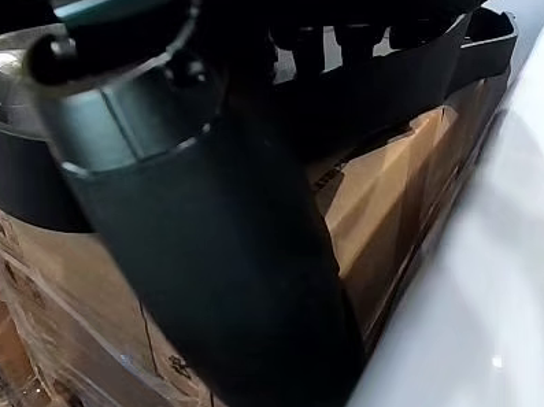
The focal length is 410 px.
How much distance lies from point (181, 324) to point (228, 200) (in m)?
0.028

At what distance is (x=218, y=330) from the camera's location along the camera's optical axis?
0.264 feet

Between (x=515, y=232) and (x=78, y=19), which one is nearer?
(x=78, y=19)

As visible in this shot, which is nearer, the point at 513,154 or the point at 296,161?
the point at 296,161

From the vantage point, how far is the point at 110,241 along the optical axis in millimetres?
71

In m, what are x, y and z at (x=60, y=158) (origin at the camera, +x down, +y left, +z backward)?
(-0.007, 0.031, -0.064)

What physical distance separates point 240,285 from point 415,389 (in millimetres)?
35

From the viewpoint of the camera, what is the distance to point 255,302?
77mm

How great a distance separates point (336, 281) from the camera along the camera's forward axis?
0.286 ft

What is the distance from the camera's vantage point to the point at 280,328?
0.266ft

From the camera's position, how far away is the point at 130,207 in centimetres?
6.6

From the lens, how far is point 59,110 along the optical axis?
5.9 cm

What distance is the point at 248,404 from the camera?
0.309 feet

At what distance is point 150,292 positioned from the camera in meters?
0.077

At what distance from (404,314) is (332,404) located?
3.2cm

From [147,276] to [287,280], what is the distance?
24 mm

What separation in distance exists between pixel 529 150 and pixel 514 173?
0.63 inches

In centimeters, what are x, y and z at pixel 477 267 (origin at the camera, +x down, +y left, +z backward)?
(1.2, -3.9, -7.6)

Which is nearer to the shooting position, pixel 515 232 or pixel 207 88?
pixel 207 88

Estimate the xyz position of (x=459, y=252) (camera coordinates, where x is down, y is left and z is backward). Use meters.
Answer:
(0.010, -0.037, -0.079)

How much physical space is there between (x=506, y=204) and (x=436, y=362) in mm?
39
